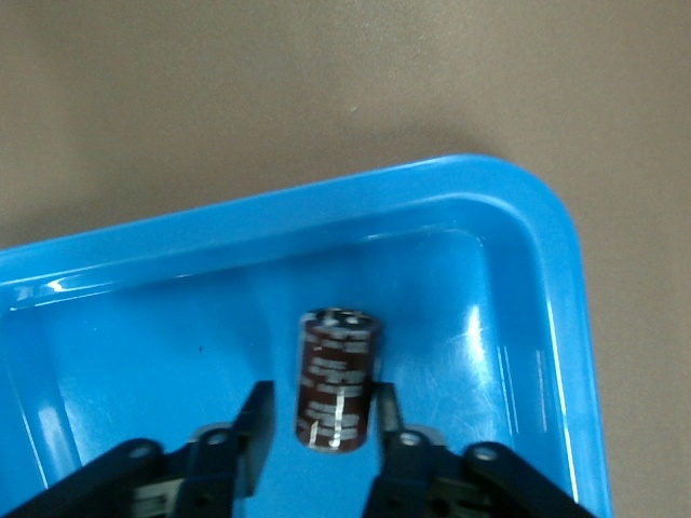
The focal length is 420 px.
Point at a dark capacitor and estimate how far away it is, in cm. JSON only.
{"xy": [337, 378], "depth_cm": 14.3}
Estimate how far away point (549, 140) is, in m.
0.152
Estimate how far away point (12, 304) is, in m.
0.175
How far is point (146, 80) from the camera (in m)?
0.165
